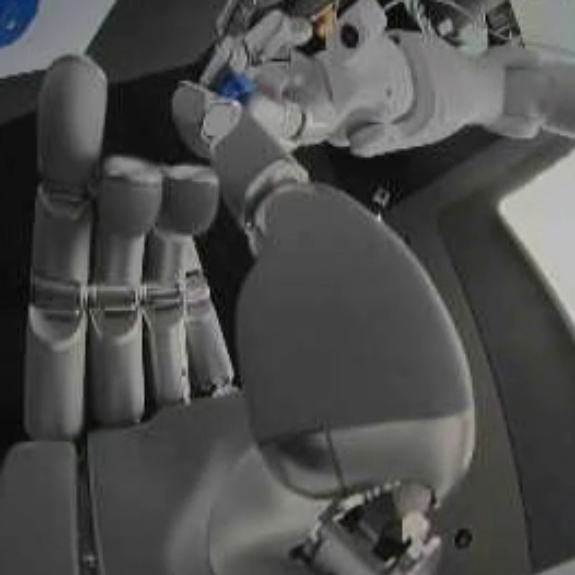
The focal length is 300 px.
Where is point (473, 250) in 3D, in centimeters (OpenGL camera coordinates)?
(156.0, 18.8, -222.3)

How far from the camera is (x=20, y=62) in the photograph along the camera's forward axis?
172 millimetres

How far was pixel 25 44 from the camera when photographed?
161 millimetres

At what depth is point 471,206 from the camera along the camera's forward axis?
8.026ft

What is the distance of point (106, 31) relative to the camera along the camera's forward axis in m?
0.26

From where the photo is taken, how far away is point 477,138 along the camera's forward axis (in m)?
2.57

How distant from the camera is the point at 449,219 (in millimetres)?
2544

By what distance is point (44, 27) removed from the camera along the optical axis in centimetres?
16.6

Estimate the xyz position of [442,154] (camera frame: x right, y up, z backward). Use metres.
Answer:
(1.652, 1.031, -2.728)

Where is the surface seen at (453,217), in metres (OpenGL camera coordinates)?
(1.572, 0.463, -2.523)

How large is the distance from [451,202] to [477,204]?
27.6 cm

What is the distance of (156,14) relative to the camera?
1.053ft

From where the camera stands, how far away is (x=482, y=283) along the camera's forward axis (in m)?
2.04
